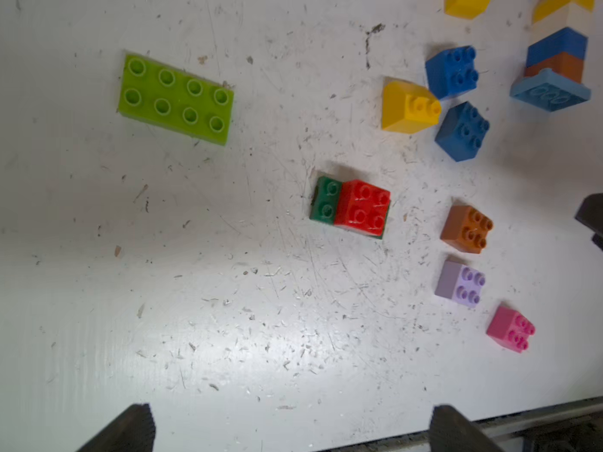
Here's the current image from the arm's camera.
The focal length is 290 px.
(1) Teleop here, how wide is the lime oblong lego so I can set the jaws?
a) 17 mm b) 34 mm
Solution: b)
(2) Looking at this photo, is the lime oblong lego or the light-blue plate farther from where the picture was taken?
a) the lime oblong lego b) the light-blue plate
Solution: b)
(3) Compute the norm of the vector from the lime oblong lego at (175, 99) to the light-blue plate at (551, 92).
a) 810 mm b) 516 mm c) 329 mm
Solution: c)
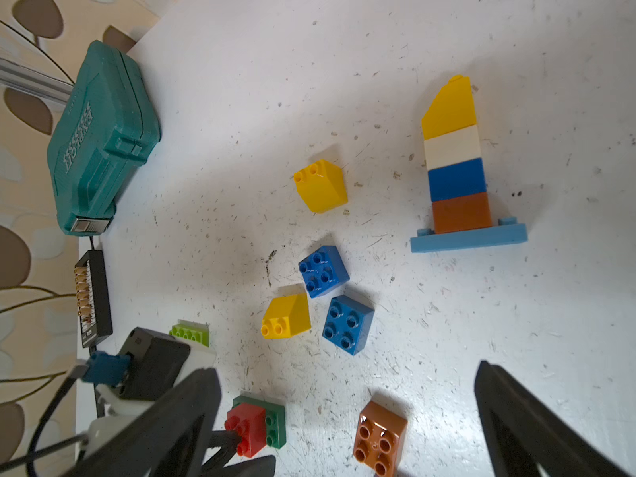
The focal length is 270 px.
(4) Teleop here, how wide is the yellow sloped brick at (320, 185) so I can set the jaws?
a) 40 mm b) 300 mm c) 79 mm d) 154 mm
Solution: a)
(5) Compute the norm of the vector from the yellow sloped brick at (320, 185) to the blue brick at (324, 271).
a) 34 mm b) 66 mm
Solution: b)
